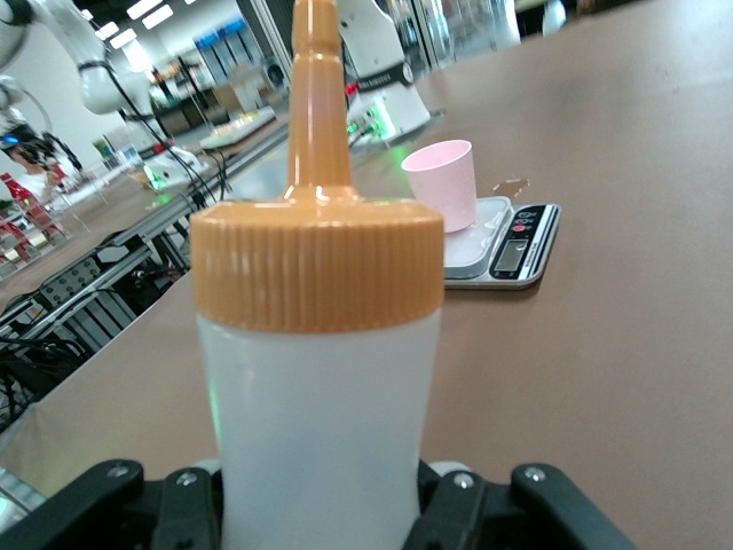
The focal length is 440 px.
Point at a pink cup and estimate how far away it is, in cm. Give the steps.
Location: (441, 177)
Edges: (413, 190), (474, 183)
Span in the image = √((474 − 413)² + (190 − 183)²) = 61 px
True span ≈ 6.5 cm
Depth = focal length × true span / span in the image = 440 × 6.5 / 61 = 46.9 cm
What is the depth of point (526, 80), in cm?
102.7
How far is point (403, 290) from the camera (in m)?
0.08
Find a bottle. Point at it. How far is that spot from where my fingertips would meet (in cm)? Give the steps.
Where the fingertips would meet: at (340, 438), depth ≈ 16.4 cm
Bottle: at (318, 283), depth ≈ 7.1 cm
Ahead = object depth − fingertip depth = 7.1 − 16.4 = -9.3 cm
Right of the fingertips ≈ 0.3 cm
Down from the fingertips ≈ -5.9 cm
Straight-line distance = √(ahead² + right² + down²) = √((-9.3)² + 0.3² + (-5.9)²) = 11.0 cm
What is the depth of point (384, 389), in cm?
8.1
